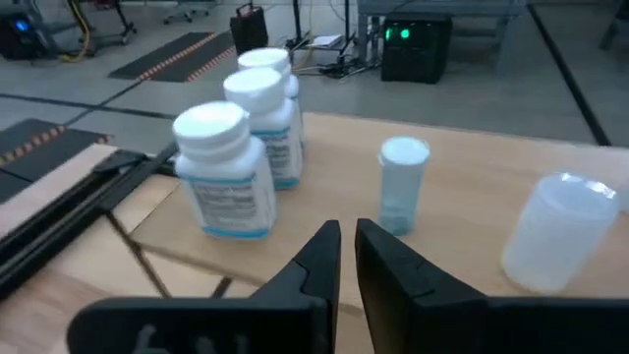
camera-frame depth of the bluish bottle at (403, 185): 6.9 in
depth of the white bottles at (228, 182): 7.2 in
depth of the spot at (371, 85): 96.5 in
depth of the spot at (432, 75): 90.9 in
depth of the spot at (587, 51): 101.6 in
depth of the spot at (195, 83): 105.7 in
